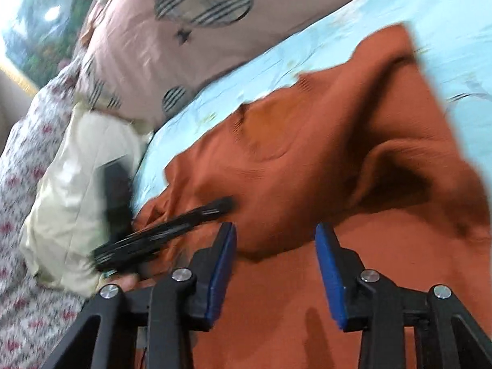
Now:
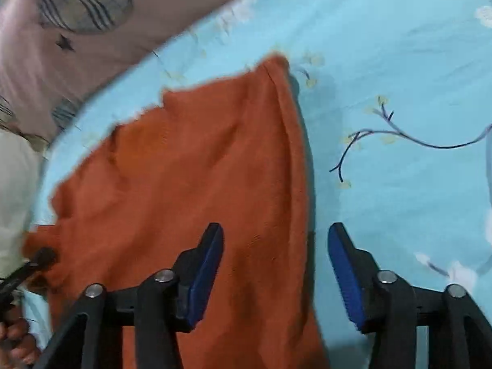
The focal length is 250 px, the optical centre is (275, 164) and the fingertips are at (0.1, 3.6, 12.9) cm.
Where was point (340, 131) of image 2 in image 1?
[445, 96]
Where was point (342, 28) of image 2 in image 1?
[435, 26]
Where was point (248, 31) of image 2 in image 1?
[360, 28]
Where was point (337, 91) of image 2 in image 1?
[437, 72]
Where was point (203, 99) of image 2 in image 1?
[337, 75]
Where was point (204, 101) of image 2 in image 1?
[338, 76]
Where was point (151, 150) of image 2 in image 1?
[285, 120]
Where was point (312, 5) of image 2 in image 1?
[408, 8]
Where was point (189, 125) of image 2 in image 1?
[323, 97]
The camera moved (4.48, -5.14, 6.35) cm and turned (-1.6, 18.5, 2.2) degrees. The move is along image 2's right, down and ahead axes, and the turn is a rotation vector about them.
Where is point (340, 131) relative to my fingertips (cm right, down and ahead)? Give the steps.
Same point in image 1: (445, 96)
Lens distortion: too large to triangulate
Depth ≈ 15.6 cm
Right of the camera = (x − centre x) × depth ÷ focal length = (340 − 275) × 15.6 ÷ 250 = 4.1 cm
Down from the camera = (y − centre y) × depth ÷ focal length = (131 − 164) × 15.6 ÷ 250 = -2.1 cm
From the fingertips = (right, down, depth) − fingertips = (4.1, -2.1, 15.6) − (0.1, 3.6, 12.9) = (4.0, -5.7, 2.7) cm
Between the fingers? no
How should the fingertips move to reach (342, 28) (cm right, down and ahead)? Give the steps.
Same point in image 1: (435, 26)
Lens distortion: too large to triangulate
Depth ≈ 19.0 cm
Right of the camera ≈ 5.9 cm
Down from the camera ≈ -11.9 cm
From the fingertips = (right, down, depth) − fingertips = (5.9, -11.9, 19.0) − (0.1, 3.6, 12.9) = (5.8, -15.5, 6.1) cm
Between the fingers? no
